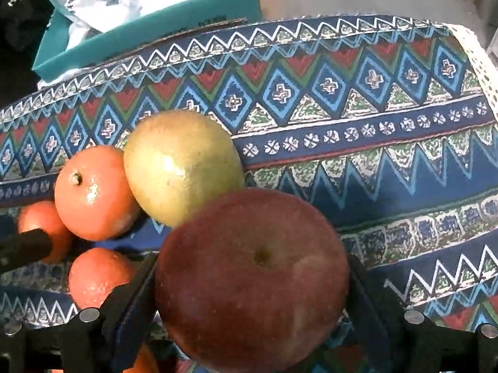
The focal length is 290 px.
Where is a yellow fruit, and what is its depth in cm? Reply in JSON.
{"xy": [182, 161], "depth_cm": 13.2}
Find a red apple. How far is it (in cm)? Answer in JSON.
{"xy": [252, 278], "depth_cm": 8.0}
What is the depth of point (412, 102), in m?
0.184
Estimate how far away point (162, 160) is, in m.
0.133
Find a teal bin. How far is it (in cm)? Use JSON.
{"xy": [236, 2], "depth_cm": 31.5}
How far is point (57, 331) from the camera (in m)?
0.065
